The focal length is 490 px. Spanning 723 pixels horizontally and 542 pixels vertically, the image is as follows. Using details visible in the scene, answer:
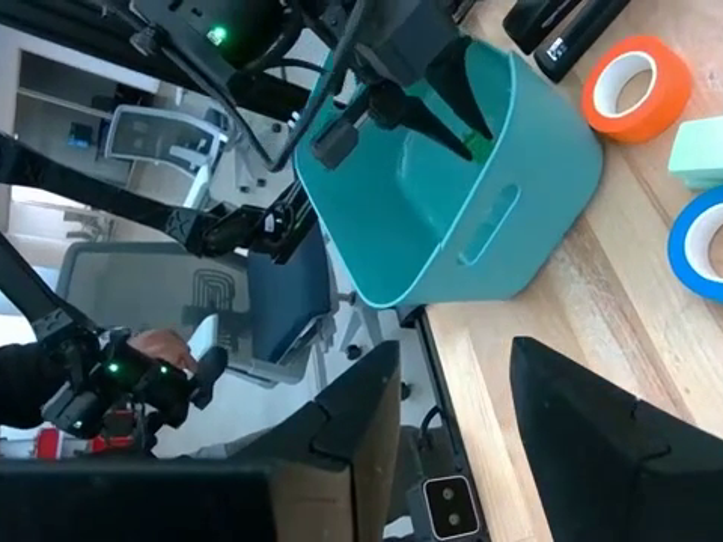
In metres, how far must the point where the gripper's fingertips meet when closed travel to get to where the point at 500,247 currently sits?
0.22

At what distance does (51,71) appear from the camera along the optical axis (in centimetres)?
407.2

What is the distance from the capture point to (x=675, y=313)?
27.1 cm

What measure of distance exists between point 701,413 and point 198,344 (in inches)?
48.23

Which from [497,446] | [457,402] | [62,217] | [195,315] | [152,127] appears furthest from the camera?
[62,217]

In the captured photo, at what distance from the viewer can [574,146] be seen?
0.29m

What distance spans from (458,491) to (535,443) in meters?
0.32

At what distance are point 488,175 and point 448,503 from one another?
9.85 inches

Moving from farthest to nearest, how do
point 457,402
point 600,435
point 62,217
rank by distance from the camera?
point 62,217 → point 457,402 → point 600,435

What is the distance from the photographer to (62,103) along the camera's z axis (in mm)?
4105

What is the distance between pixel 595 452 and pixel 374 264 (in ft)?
1.14

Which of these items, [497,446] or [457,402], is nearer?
[497,446]

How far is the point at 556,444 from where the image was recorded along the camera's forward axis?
0.254 feet

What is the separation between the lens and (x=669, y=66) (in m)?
0.27

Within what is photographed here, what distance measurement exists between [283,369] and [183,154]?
2.25 meters

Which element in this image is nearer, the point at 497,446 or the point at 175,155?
the point at 497,446

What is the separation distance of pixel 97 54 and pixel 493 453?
0.49 metres

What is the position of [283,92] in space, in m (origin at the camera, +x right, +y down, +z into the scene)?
(-0.082, -0.191, 0.534)

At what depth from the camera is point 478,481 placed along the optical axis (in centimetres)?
38.2

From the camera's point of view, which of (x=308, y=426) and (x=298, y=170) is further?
(x=298, y=170)

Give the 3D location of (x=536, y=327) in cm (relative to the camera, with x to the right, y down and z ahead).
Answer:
(13.2, 4.2, 35.6)

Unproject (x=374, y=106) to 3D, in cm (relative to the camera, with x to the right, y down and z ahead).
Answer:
(1.0, -11.3, 33.6)

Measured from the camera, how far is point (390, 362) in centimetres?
9.1

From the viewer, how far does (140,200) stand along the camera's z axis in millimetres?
684

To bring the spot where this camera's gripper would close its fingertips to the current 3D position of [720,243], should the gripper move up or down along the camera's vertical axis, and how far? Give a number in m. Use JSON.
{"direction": "up", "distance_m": 0.035}

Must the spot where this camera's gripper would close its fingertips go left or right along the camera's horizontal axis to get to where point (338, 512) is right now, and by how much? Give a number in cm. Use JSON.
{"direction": "left", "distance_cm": 2.4}

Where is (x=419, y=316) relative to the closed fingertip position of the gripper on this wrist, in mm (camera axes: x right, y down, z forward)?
(37, 26, 372)
